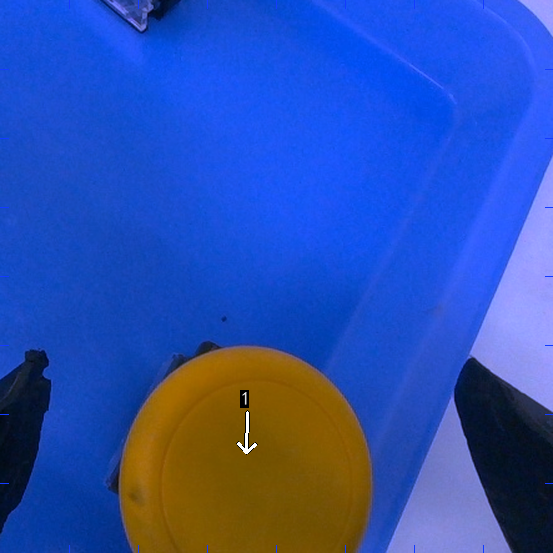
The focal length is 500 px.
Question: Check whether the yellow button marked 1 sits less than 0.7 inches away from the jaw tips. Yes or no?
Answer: no

